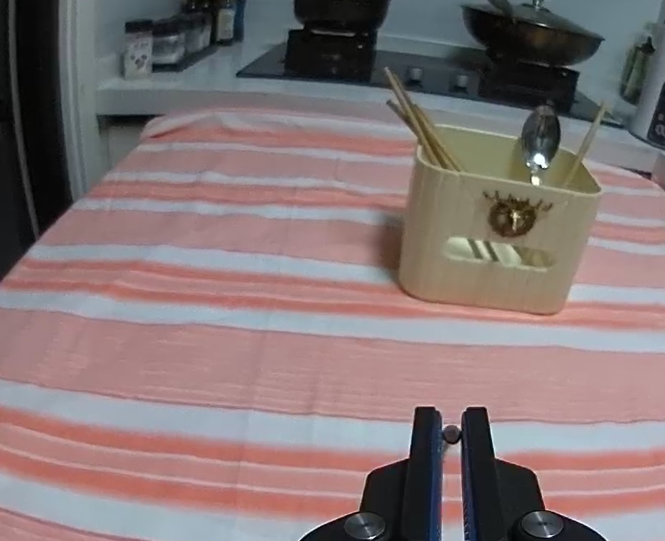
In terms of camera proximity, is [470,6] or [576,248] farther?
[470,6]

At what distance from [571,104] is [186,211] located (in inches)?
32.34

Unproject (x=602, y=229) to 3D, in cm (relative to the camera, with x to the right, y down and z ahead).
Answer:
(35.0, -5.7, 60.7)

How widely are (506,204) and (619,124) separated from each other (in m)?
0.683

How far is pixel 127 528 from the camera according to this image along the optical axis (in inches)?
10.17

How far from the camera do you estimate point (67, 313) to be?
414 mm

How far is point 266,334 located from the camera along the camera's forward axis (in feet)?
1.341

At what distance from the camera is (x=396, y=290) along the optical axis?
469 millimetres

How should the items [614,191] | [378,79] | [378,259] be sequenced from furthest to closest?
[378,79] → [614,191] → [378,259]

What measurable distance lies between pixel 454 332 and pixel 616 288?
0.694 feet

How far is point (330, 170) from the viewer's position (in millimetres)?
684

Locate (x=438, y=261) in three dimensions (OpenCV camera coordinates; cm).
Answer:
(9.0, -0.8, 43.6)

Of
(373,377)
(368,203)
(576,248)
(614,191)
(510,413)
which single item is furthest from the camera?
(614,191)

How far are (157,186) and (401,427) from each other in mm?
453

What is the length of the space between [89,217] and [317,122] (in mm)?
385

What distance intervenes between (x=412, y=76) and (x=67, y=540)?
2.980 feet

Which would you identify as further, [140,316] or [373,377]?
[140,316]

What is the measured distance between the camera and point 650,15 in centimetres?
113.2

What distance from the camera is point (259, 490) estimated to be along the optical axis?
28.9 centimetres

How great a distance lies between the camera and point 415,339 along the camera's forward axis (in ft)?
1.352

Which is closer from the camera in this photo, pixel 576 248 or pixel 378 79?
pixel 576 248

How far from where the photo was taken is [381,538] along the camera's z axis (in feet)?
0.246

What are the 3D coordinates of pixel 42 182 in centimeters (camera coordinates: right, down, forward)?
(-56.9, -16.8, 87.3)
